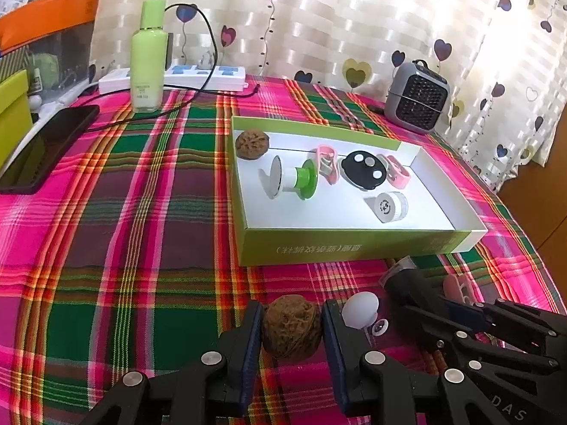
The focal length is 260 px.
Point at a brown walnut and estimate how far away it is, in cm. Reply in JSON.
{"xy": [290, 327], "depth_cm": 10.4}
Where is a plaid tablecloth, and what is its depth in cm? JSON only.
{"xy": [120, 250], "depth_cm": 15.0}
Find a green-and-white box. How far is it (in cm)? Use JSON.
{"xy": [356, 245], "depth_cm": 17.6}
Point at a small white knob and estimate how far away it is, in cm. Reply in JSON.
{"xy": [360, 308], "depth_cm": 14.4}
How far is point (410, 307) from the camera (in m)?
0.151
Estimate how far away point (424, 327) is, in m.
0.136
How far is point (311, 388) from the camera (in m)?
0.127
